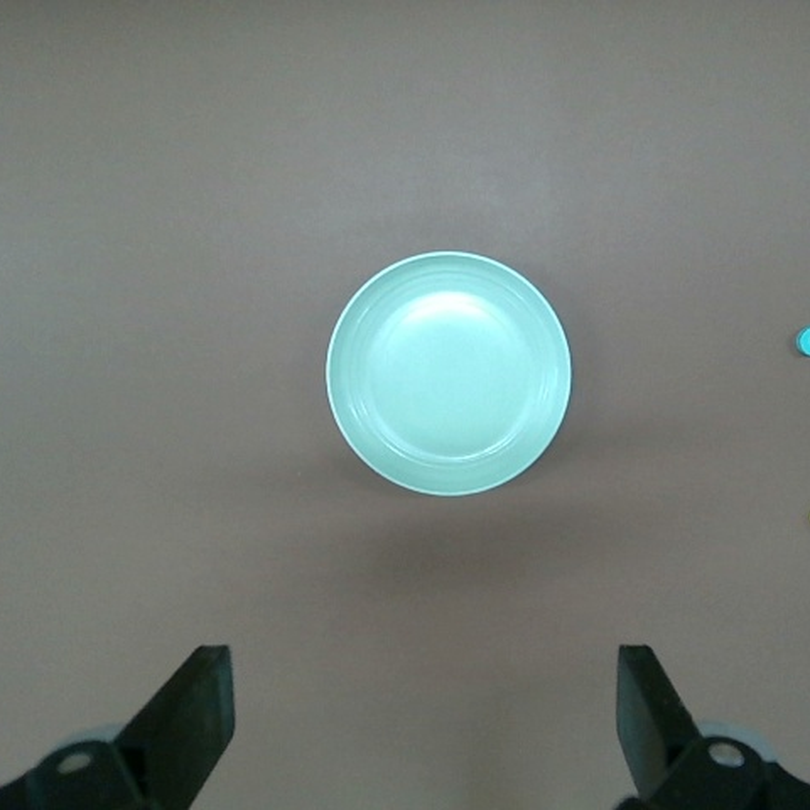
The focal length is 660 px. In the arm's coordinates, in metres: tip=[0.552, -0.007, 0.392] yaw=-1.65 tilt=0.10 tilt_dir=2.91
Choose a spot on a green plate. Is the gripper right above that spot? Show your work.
Green plate: pixel (449, 373)
Where the gripper would land: (462, 400)
Offset right in the picture ≈ -0.010 m
Offset up in the picture ≈ 0.023 m
Picture right, in the arm's axes = (cos(yaw), sin(yaw)) = (cos(-1.65), sin(-1.65)) = (-0.079, -0.997)
Picture up, in the arm's axes = (-sin(yaw), cos(yaw)) = (0.997, -0.079)
Move = offset right · picture right + offset up · picture up = -0.010 · (-0.079, -0.997) + 0.023 · (0.997, -0.079) = (0.024, 0.008) m
Goal = tip + move = (0.552, -0.007) + (0.024, 0.008) = (0.576, 0.001) m
Length of the move = √(0.024² + 0.008²) = 0.025 m
Lined up (within 0.02 m)? 0.025 ≥ 0.02, so no
